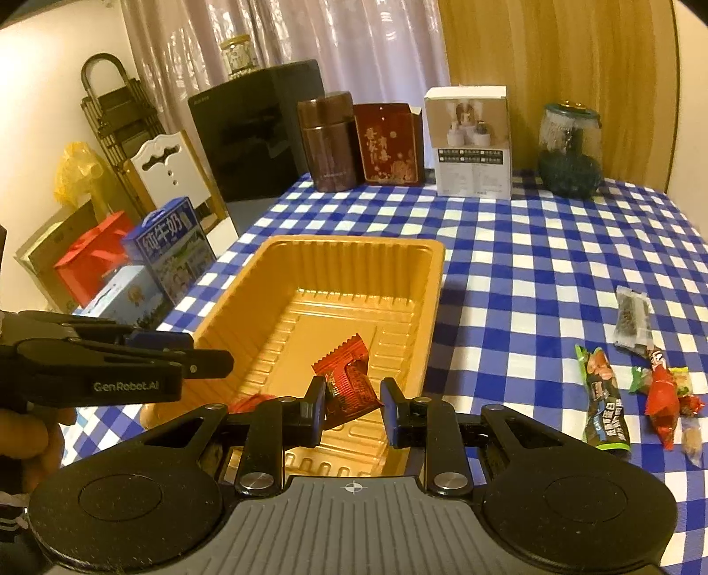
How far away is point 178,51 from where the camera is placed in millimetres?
1278

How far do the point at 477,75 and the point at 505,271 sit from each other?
1.344ft

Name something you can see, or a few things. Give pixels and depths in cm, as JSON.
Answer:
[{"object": "red snack packet", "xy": [350, 381], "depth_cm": 13.9}, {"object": "orange plastic tray", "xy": [438, 266], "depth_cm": 31.0}, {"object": "dark sachet", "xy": [633, 319], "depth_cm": 25.0}]

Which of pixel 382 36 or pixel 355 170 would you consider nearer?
pixel 355 170

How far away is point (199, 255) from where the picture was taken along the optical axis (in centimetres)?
93.4

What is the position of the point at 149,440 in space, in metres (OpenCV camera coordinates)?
(-0.050, 0.033, 0.065)

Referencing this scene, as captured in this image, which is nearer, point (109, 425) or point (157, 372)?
point (157, 372)

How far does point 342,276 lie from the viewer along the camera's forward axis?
1.275ft

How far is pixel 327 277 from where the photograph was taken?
0.396 meters

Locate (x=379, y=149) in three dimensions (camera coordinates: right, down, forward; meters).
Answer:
(0.049, -0.291, 0.563)

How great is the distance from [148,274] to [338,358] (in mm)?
825

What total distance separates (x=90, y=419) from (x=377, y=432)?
1.181ft

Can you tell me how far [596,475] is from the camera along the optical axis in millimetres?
48

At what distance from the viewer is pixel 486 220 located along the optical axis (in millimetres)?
464

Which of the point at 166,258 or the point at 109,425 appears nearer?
the point at 109,425

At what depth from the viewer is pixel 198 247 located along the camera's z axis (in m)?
0.926

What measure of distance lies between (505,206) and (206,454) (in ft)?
1.782

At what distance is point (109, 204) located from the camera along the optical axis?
146.4 centimetres
